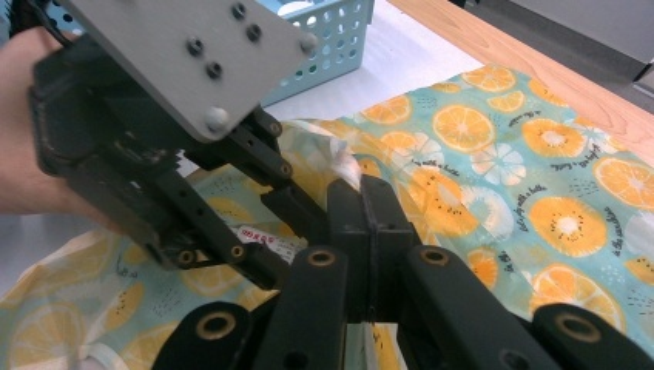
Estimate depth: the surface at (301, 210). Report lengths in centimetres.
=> Approximately 17.6 cm.
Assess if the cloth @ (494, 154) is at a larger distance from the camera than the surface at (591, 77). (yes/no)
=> No.
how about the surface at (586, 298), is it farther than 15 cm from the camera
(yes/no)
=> Yes.
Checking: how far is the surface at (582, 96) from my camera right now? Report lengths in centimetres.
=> Approximately 34.4 cm.
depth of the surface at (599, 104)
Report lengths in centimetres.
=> Approximately 33.7 cm.
